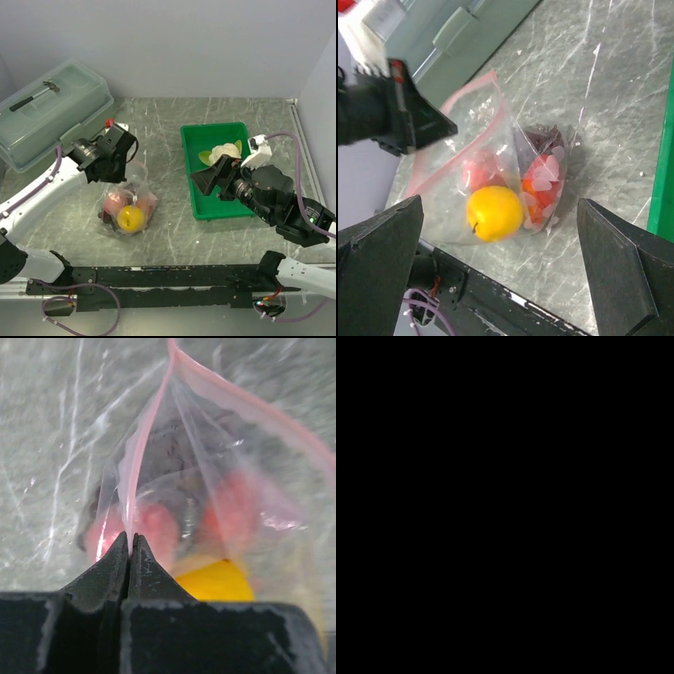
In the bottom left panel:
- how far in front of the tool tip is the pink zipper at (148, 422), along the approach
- The approach depth from the fingertips to the pink zipper at (148, 422) is about 165 mm.
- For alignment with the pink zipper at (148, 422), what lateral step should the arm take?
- The side-to-side move that centers the gripper on the pink zipper at (148, 422) is 6 mm right.
